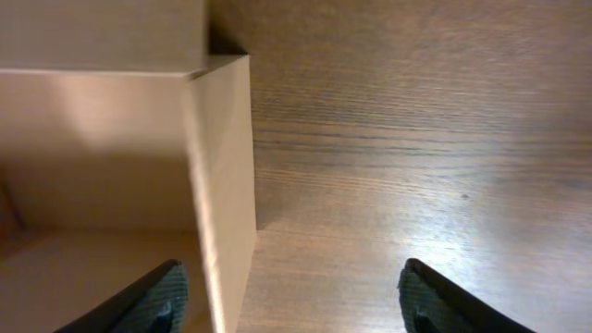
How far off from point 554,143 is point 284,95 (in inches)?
7.06

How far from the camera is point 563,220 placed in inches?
8.66

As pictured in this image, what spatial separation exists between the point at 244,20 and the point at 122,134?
0.114 meters

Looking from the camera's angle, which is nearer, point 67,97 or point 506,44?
point 506,44

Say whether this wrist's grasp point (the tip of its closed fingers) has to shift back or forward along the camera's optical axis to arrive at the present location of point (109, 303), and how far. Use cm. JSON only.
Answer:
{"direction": "back", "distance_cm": 3.0}

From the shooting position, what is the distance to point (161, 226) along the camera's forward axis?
9.27 inches

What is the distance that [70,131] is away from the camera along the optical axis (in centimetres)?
20.6

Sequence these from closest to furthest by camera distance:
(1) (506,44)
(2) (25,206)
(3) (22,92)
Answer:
1. (1) (506,44)
2. (3) (22,92)
3. (2) (25,206)

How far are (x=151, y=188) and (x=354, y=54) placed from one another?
0.558 feet

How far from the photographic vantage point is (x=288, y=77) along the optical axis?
184mm

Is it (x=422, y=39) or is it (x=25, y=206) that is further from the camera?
(x=25, y=206)

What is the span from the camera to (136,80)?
0.189 m

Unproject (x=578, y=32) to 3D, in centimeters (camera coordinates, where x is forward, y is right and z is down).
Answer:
(16.7, 15.8, -7.6)

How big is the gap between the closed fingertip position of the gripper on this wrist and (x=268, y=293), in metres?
0.186

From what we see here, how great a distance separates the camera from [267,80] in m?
0.186

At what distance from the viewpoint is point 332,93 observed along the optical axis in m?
0.187

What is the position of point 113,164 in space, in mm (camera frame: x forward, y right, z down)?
(215, -132, -2)

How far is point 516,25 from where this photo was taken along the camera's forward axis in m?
0.167

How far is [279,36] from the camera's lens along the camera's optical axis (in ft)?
0.572

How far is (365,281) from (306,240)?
66 millimetres

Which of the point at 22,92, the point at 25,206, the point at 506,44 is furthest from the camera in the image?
the point at 25,206

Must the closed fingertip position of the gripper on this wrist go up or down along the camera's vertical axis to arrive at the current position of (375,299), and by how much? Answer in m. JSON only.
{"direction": "down", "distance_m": 0.081}

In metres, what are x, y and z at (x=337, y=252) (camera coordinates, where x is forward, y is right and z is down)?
(0.240, 0.032, 0.068)

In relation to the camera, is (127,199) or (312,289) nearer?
(127,199)

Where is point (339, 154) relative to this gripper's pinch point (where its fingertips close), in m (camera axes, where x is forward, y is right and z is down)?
(0.109, 0.029, -0.043)

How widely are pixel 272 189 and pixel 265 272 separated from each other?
8.1 cm

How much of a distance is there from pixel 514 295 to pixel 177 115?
30.7 cm
